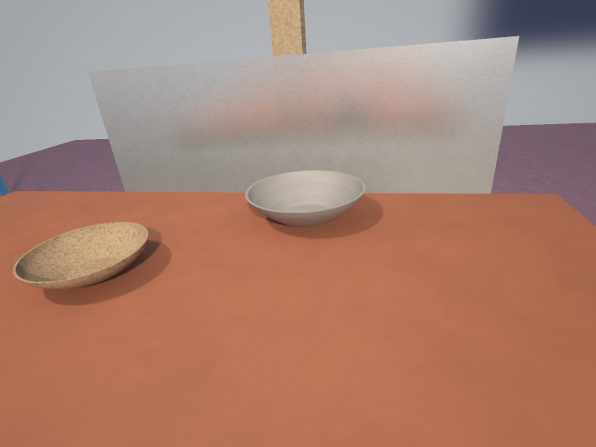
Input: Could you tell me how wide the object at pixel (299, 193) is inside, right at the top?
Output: 14.0cm
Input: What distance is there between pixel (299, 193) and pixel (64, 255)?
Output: 28.3cm
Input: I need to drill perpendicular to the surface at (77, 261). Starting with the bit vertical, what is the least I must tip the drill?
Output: 27 degrees
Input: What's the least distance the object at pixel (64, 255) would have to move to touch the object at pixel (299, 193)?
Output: 11.1cm
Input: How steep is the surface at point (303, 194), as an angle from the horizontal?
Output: 38 degrees
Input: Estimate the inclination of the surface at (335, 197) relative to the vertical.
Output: 52 degrees
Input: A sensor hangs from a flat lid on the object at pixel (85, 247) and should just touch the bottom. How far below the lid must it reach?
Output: 2.7cm
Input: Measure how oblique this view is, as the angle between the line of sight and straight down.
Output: 64 degrees
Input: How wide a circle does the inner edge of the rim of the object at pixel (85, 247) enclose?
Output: 11.4cm
